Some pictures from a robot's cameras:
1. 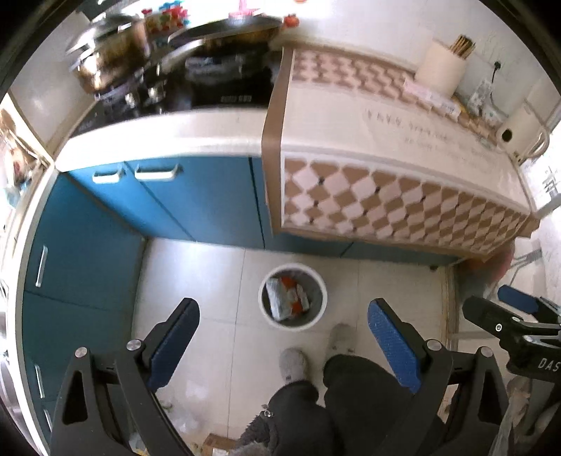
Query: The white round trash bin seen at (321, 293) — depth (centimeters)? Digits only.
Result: 77.8
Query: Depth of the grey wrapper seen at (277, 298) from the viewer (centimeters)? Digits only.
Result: 76.6
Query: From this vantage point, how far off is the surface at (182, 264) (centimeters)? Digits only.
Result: 103.2
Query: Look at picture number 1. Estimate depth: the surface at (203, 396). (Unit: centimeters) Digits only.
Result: 80.1
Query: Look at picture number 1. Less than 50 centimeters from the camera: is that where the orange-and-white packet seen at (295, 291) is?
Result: no
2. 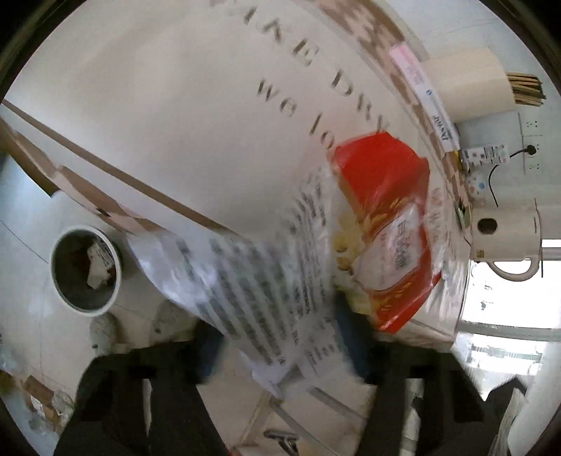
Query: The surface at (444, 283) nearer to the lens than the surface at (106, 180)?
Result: no
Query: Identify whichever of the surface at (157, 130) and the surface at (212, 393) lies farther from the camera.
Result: surface at (212, 393)
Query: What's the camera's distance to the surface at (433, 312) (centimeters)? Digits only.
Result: 29.8
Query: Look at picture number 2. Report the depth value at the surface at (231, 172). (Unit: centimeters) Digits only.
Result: 11.0
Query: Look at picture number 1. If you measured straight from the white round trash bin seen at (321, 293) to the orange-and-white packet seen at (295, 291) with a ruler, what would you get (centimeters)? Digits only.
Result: 12.6
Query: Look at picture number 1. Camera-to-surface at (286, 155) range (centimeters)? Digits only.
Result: 36.3
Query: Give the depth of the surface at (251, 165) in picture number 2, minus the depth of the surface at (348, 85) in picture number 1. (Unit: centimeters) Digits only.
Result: -31.7
